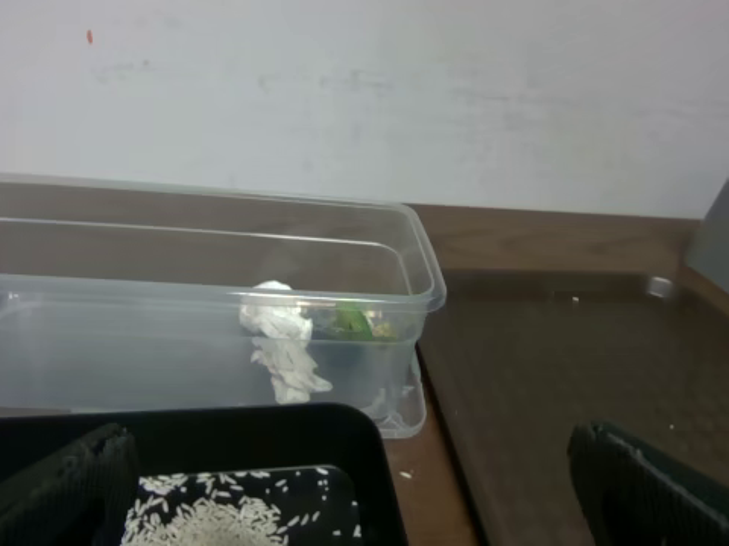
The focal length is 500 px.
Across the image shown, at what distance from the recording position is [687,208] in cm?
67.7

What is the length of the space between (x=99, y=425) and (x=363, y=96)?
43.4 cm

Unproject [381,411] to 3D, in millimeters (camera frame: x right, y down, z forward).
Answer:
(11, 87, 311)

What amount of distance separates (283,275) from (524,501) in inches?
8.84

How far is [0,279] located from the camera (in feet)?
0.735

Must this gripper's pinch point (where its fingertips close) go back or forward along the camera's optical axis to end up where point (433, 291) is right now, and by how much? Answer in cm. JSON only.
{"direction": "forward", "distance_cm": 16.7}

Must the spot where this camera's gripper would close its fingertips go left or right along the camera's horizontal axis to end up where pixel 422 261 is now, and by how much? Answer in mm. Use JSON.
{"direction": "right", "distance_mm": 38}

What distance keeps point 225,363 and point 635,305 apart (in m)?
0.386

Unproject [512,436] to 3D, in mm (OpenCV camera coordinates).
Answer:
(94, 104, 315)

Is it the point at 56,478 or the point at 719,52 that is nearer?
the point at 56,478

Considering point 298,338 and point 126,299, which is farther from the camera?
point 298,338

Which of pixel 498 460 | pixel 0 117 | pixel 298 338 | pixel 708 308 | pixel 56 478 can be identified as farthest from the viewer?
pixel 0 117

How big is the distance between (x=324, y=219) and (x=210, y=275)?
10.0cm

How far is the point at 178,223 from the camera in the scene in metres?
0.354

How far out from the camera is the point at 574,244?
575 millimetres

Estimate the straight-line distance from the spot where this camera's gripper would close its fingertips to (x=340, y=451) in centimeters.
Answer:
18.9

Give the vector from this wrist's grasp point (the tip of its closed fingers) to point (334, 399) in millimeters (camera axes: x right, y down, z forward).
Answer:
(-15, 43, 204)

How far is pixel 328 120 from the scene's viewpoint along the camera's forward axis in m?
0.559

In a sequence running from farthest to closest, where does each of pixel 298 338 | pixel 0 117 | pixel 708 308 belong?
pixel 0 117
pixel 708 308
pixel 298 338

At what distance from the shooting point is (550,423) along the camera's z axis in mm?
328

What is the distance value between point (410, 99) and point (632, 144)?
0.955ft

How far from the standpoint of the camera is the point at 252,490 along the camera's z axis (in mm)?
259

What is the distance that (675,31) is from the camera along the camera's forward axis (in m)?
0.558

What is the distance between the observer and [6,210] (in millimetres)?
334

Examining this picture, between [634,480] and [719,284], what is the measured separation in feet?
1.852

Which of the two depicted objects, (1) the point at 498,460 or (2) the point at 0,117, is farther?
(2) the point at 0,117

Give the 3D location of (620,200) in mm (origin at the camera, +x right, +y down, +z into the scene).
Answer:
(338, -95, 658)
